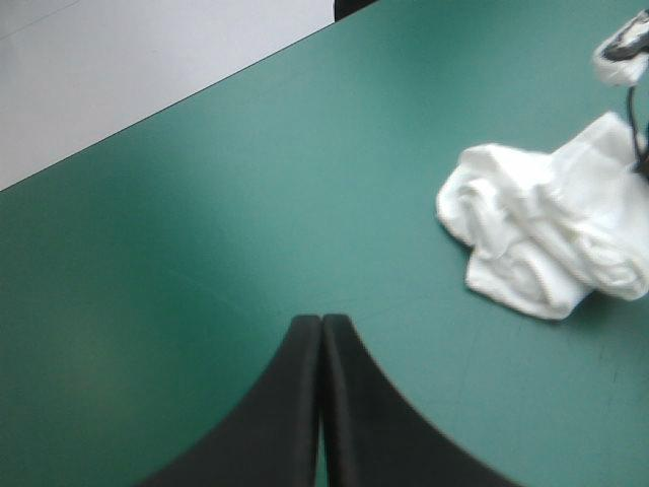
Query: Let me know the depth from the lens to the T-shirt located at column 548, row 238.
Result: Roughly 0.455 m from the viewpoint.
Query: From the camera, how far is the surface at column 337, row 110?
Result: Looks like 0.593 m.
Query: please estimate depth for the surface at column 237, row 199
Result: The depth is 0.558 m.
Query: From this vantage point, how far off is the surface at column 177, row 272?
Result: The surface at column 177, row 272 sits about 0.527 m away.
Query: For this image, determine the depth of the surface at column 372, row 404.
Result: The depth is 0.079 m.
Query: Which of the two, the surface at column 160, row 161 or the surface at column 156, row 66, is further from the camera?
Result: That's the surface at column 156, row 66.
